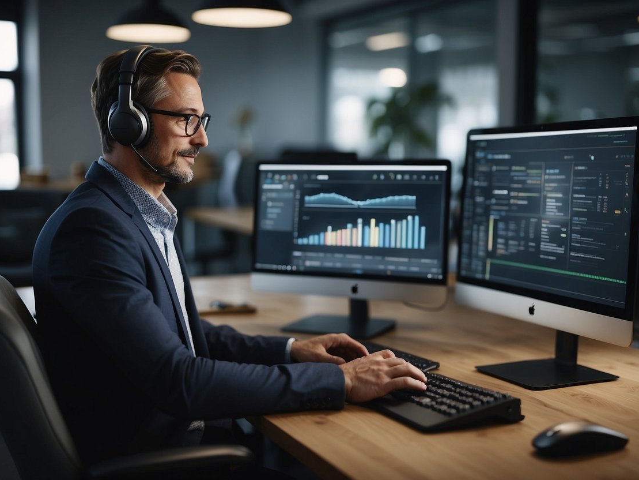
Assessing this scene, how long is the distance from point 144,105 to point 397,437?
0.82 metres

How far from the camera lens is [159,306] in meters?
1.23

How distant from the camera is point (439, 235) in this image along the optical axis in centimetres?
171

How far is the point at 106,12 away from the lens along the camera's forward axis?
6147mm

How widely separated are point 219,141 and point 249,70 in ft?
2.84

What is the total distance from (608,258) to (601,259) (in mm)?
16

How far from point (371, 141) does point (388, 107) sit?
31.7 inches

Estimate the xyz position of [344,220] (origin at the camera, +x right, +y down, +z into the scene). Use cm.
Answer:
(7, -5, 179)

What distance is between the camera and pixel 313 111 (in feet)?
22.3

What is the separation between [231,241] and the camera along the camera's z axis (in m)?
5.09

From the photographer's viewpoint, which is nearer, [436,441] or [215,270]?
[436,441]

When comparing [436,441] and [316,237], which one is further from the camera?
[316,237]

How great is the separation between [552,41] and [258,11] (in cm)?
217

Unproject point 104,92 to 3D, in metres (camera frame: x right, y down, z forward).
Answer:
(-0.47, -0.32, 1.39)

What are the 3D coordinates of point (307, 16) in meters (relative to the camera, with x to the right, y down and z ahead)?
(-0.13, -2.32, 6.68)

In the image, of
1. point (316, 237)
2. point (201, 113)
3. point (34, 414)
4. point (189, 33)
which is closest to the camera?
point (34, 414)

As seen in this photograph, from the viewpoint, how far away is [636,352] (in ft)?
5.19

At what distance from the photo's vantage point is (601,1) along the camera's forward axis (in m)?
3.77

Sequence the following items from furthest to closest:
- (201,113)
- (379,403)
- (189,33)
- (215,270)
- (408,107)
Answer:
(215,270), (408,107), (189,33), (201,113), (379,403)

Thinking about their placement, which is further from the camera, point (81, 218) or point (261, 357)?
point (261, 357)

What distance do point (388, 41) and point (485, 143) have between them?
14.9 feet

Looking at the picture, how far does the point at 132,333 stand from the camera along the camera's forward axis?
1084mm

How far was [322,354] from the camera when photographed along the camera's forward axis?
4.60ft
